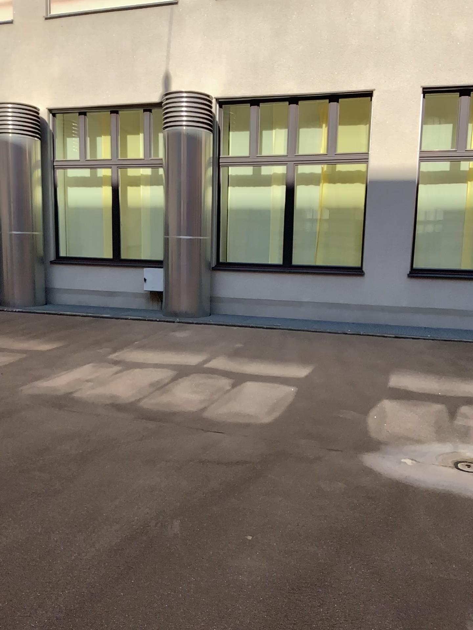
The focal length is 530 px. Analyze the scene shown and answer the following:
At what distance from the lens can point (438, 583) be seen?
2.28 m

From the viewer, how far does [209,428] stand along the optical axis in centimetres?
404

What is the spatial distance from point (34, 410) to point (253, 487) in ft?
6.85

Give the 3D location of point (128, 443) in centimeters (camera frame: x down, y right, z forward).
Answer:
(91, -77, 369)

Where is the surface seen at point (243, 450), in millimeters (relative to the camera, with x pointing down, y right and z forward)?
(954, 44, 3668)

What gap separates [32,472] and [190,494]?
39.1 inches

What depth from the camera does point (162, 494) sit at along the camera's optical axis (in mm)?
2977

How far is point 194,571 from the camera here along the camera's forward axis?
2307 mm

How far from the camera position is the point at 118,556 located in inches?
94.0

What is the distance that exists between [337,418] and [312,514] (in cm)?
157

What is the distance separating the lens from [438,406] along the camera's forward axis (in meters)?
4.56

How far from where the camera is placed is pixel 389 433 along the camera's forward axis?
13.3 feet

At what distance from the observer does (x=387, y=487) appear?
126 inches

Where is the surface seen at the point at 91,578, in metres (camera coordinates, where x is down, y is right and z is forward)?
(1.12, -0.62, 2.23)

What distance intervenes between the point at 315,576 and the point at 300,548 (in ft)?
0.67

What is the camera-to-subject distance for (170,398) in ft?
15.4
